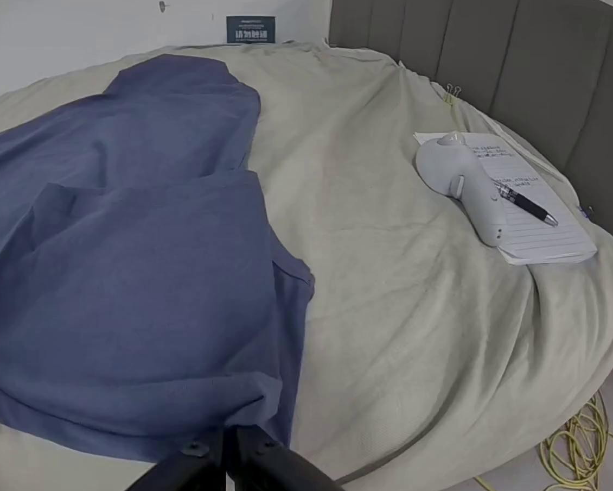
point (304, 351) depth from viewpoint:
14.9 cm
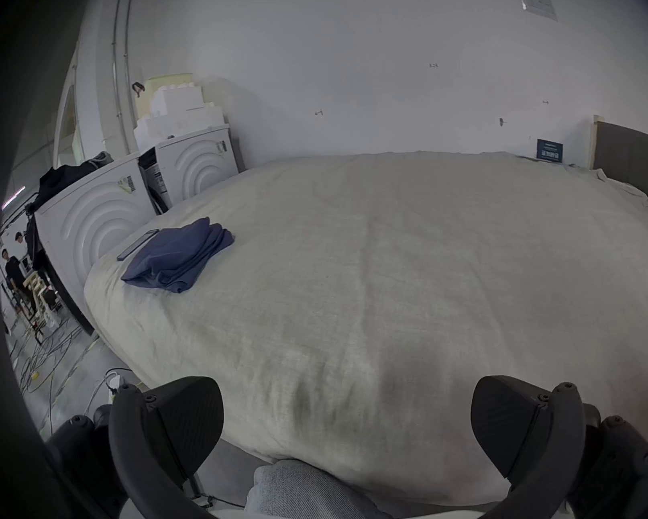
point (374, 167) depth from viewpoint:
69.6 cm
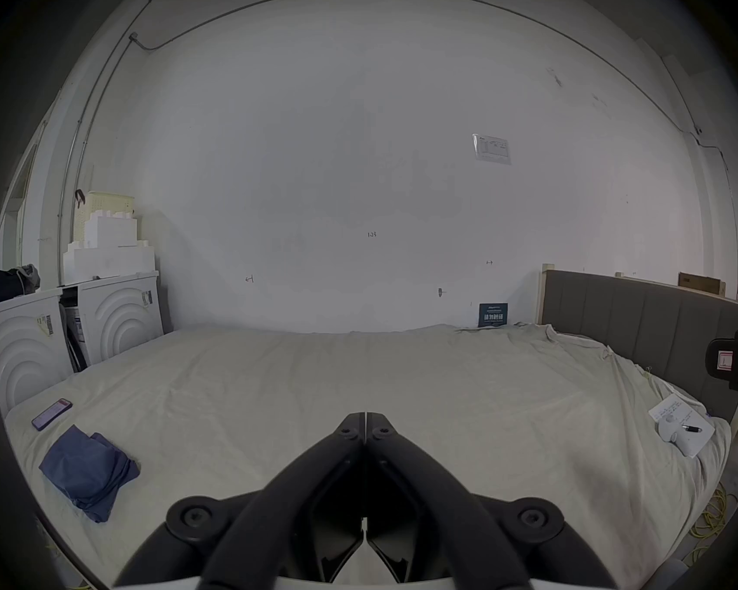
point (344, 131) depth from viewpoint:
109.7 cm
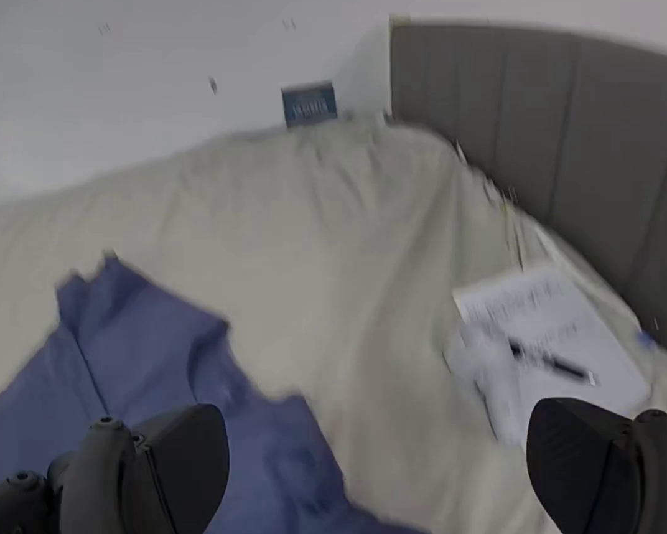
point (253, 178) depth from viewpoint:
86.4 cm
